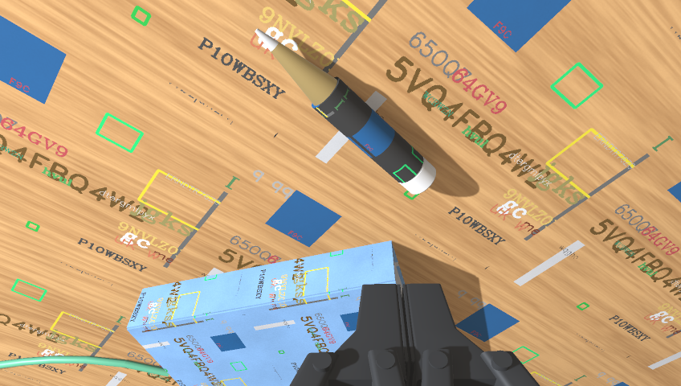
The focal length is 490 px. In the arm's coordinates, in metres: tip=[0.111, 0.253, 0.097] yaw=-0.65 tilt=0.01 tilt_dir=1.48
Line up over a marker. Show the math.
Marker: at (355, 119)
Spot straight below the gripper: (379, 98)
Gap right in the picture ≈ -0.012 m
Gap up in the picture ≈ -0.001 m
Picture right, in the arm's axes = (cos(yaw), sin(yaw)) = (cos(-0.65), sin(-0.65)) = (0.796, -0.605)
Picture up, in the arm's axes = (-sin(yaw), cos(yaw)) = (0.605, 0.796)
Move = gap right · picture right + gap up · picture up = -0.012 · (0.796, -0.605) + (-0.001) · (0.605, 0.796) = (-0.010, 0.006) m
Target = tip + move = (0.111, 0.253) + (-0.010, 0.006) = (0.101, 0.259) m
Distance to move = √((-0.010)² + 0.006²) = 0.012 m
Already lined up (within 0.02 m)? 0.012 < 0.02, so yes
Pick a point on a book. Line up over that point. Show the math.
Book: at (258, 317)
Spot straight below the gripper: (379, 98)
Gap right in the picture ≈ -0.073 m
Gap up in the picture ≈ -0.129 m
Picture right, in the arm's axes = (cos(yaw), sin(yaw)) = (cos(-0.65), sin(-0.65)) = (0.796, -0.605)
Picture up, in the arm's axes = (-sin(yaw), cos(yaw)) = (0.605, 0.796)
Move = gap right · picture right + gap up · picture up = -0.073 · (0.796, -0.605) + (-0.129) · (0.605, 0.796) = (-0.136, -0.059) m
Target = tip + move = (0.111, 0.253) + (-0.136, -0.059) = (-0.025, 0.194) m
Distance to move = √((-0.136)² + (-0.059)²) = 0.148 m
Already lined up (within 0.02 m)? 0.148 ≥ 0.02, so no
